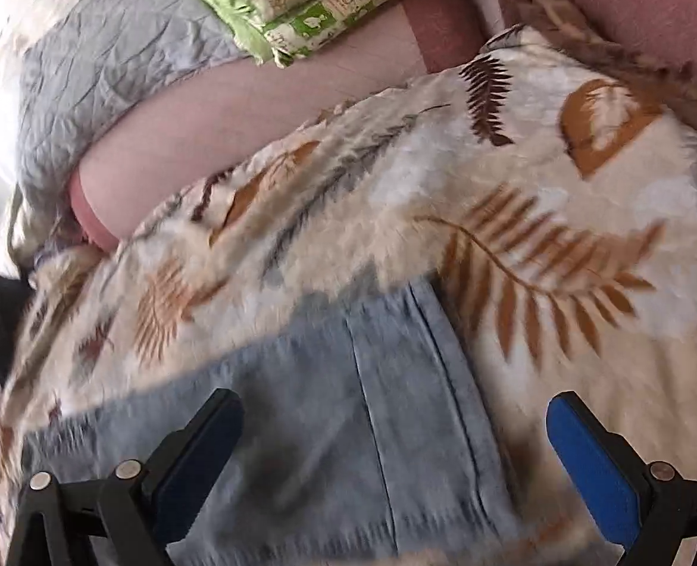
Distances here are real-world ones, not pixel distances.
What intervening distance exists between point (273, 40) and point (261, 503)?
1.475ft

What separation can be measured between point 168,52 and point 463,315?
1.667 feet

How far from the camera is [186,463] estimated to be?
0.078 m

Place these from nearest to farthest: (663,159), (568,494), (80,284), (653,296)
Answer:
(568,494) → (653,296) → (663,159) → (80,284)

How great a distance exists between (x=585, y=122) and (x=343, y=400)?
0.312 metres

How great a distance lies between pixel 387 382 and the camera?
214mm

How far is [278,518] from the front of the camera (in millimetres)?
180

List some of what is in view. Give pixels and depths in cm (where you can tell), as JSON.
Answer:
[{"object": "pink bolster", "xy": [219, 133], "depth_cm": 49.6}, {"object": "pant leg", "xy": [386, 431], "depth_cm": 19.6}, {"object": "grey quilted pillow", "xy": [106, 44]}]

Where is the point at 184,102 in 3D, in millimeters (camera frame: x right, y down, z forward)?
(-256, -269, 467)

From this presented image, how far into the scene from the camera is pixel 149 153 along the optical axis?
1.673 feet

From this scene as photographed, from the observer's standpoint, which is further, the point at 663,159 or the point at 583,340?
the point at 663,159

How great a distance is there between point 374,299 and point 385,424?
0.088m

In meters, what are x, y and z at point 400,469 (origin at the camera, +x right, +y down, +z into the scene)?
(0.026, 0.101, 0.178)

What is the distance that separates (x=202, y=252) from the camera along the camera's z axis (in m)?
0.399

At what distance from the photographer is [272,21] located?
0.335m

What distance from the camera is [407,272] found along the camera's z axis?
0.830ft

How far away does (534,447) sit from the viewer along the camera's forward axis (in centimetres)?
15.7

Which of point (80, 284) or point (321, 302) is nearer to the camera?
point (321, 302)
